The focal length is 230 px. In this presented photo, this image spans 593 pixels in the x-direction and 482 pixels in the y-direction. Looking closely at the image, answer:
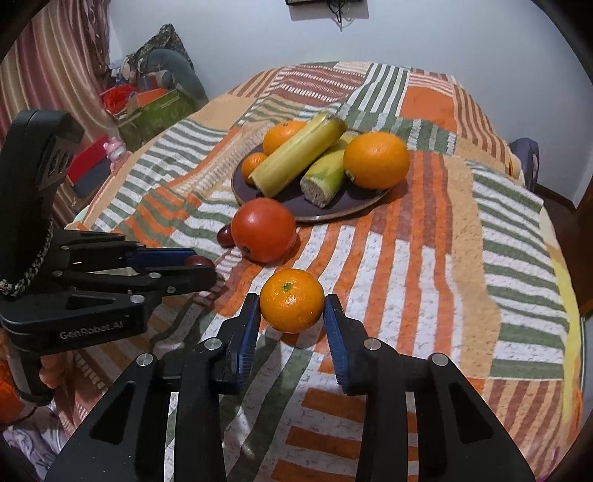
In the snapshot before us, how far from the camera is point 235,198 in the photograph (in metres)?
0.249

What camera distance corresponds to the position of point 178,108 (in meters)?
1.219

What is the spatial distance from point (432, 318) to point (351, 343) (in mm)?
78

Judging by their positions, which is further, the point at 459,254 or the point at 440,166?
the point at 440,166

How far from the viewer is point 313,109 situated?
0.377 meters

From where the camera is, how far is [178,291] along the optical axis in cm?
12.2

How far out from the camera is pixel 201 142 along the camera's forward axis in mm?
375

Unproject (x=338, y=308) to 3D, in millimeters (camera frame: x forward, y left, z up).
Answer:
(104, -23, -30)

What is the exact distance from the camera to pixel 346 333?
0.279 ft

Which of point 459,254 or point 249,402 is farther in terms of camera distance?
point 459,254

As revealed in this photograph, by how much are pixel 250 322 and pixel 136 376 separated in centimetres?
5.3

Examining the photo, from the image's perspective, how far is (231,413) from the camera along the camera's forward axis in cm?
9.8

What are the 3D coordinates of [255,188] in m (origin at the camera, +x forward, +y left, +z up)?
(0.250, 0.039, 0.064)

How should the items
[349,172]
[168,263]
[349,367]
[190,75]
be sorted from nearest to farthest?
1. [349,367]
2. [168,263]
3. [349,172]
4. [190,75]

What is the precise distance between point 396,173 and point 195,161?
32.1cm

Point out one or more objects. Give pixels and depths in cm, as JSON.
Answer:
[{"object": "patchwork cloth", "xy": [426, 259], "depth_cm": 15.8}, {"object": "small mandarin", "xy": [291, 310], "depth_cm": 10.5}]

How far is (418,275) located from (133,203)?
1.302 feet

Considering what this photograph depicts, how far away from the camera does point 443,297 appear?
0.408ft
